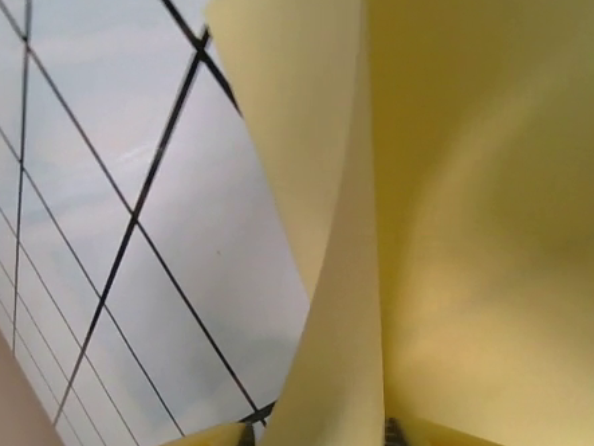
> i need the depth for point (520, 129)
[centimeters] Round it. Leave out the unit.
10
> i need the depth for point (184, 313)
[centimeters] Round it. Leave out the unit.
23
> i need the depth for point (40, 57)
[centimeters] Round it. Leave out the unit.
25
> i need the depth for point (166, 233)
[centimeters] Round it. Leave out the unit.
22
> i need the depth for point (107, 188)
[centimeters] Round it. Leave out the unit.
24
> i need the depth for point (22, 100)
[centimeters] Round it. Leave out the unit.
29
